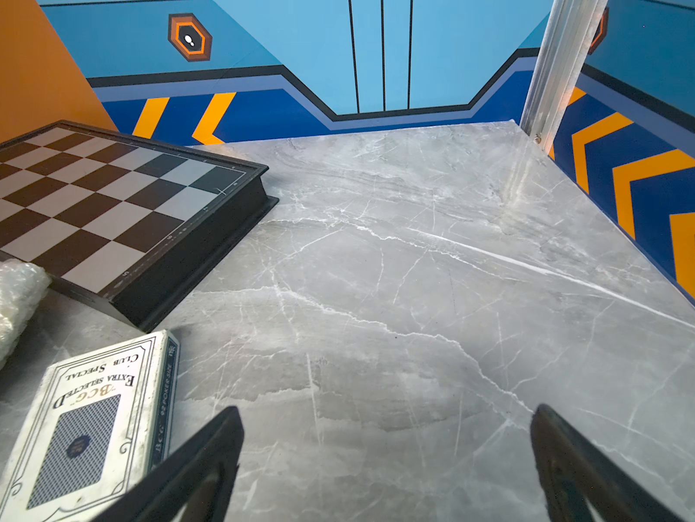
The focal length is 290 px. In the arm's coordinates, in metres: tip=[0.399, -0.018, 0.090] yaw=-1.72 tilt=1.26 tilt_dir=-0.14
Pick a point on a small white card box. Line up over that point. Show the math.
Small white card box: at (85, 424)
Spot straight below the gripper: (392, 478)
Offset right in the image: about -0.165 m
Offset up in the image: about 0.019 m
Image right, in the arm's axes = (cos(yaw), sin(yaw)) = (cos(-1.72), sin(-1.72)) = (-0.149, -0.989)
Image up, in the arm's axes = (-sin(yaw), cos(yaw)) = (0.989, -0.149)
Move = offset right * image right + offset up * image up = -0.165 * (-0.149, -0.989) + 0.019 * (0.989, -0.149) = (0.043, 0.160) m
New position = tip + move = (0.399, -0.018) + (0.043, 0.160) = (0.442, 0.142) m
Distance to move = sqrt(0.043^2 + 0.160^2) = 0.166 m
Lined up before moving (within 0.02 m)? 0.166 >= 0.02, so no
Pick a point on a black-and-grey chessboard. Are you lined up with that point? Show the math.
Black-and-grey chessboard: at (91, 203)
Spot straight below the gripper: (392, 478)
Offset right in the image: about -0.258 m
Offset up in the image: about 0.174 m
Image right, in the arm's axes = (cos(yaw), sin(yaw)) = (cos(-1.72), sin(-1.72)) = (-0.149, -0.989)
Image up, in the arm's axes = (-sin(yaw), cos(yaw)) = (0.989, -0.149)
Move = offset right * image right + offset up * image up = -0.258 * (-0.149, -0.989) + 0.174 * (0.989, -0.149) = (0.211, 0.229) m
New position = tip + move = (0.399, -0.018) + (0.211, 0.229) = (0.610, 0.211) m
Distance to move = sqrt(0.211^2 + 0.229^2) = 0.311 m
Lined up (within 0.02 m)? 0.311 >= 0.02, so no
